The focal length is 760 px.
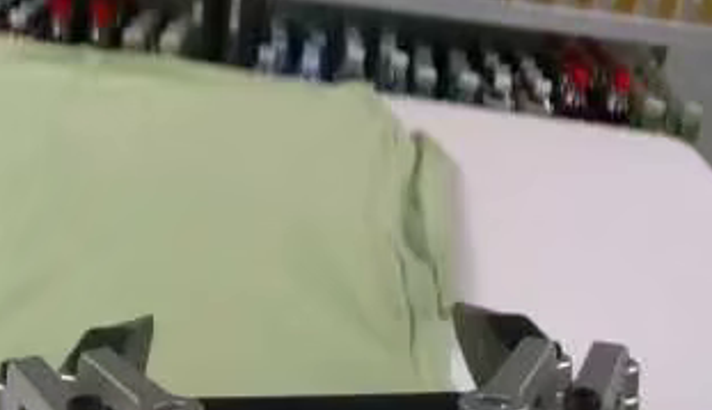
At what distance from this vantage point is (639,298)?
1.371ft

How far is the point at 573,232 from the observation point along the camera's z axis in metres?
0.457

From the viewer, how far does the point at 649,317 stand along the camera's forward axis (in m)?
0.407

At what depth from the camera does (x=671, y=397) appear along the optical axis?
0.363 m

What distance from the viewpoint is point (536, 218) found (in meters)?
0.461
